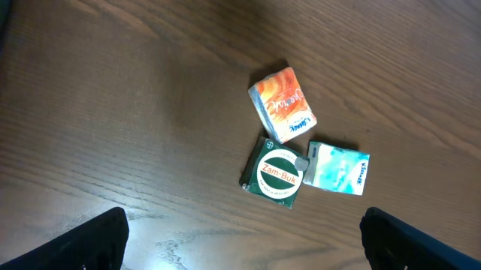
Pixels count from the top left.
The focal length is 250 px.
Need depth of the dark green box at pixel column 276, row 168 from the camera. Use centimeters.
27.3
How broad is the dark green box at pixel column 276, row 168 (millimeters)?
65
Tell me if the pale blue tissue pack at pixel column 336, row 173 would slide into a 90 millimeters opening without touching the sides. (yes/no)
Yes
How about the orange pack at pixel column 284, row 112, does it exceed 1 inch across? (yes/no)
Yes
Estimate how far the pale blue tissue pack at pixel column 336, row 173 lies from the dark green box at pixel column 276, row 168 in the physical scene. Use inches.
3.0
